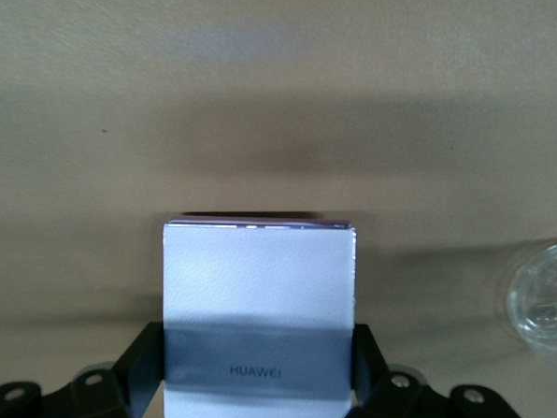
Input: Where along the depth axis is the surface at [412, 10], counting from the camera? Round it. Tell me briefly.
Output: Somewhere near 14 cm.
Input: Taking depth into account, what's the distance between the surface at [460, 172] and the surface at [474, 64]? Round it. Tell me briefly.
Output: approx 4 cm
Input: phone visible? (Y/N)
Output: Y
